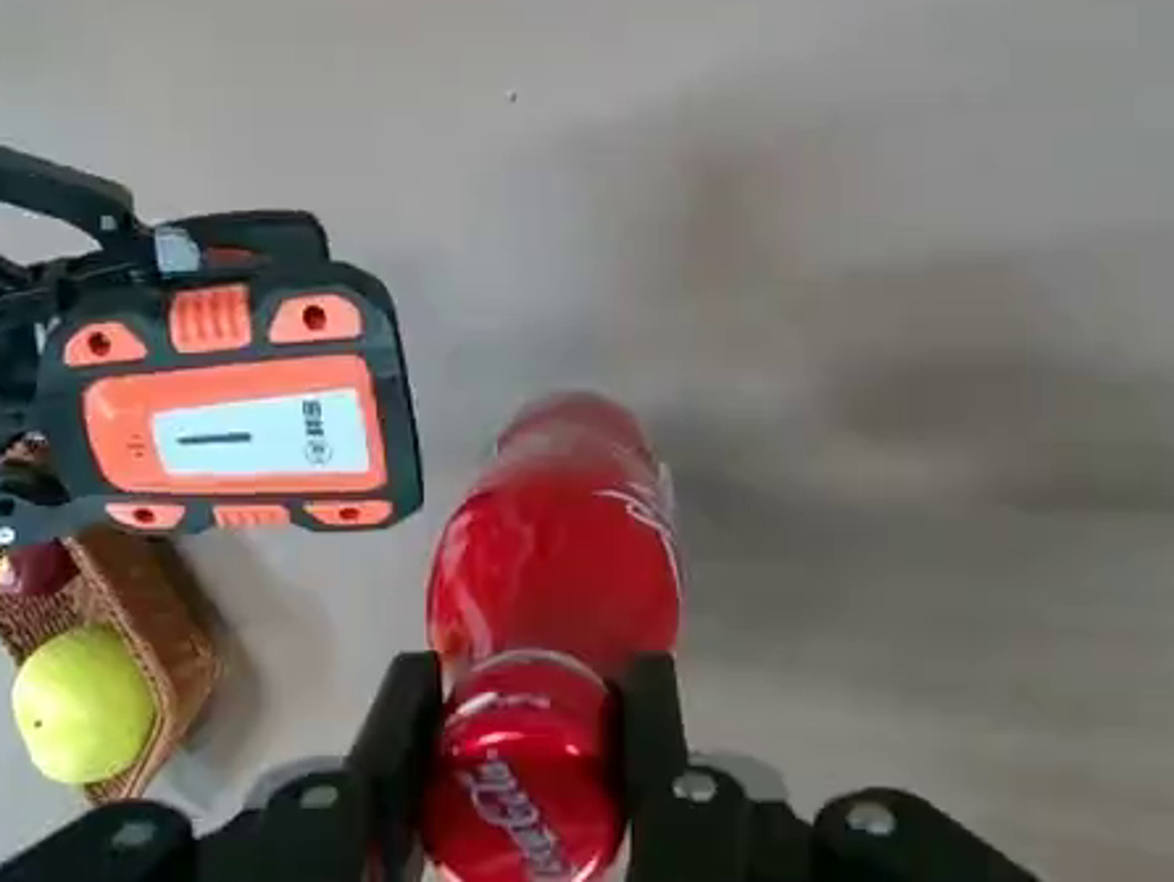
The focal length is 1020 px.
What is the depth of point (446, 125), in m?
0.56
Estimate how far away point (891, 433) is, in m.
0.43
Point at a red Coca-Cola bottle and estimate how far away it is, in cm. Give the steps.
Location: (554, 583)
Edge pixels: (434, 648), (653, 651)
Size in the image = sqrt((653 - 434)^2 + (651 - 648)^2) = 219 px
Physical size ≈ 3.7 cm
Distance = focal length * physical size / size in the image = 1020 * 3.7 / 219 = 17.2 cm
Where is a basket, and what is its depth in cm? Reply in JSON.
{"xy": [122, 585], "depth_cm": 75.4}
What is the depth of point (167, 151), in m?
0.72
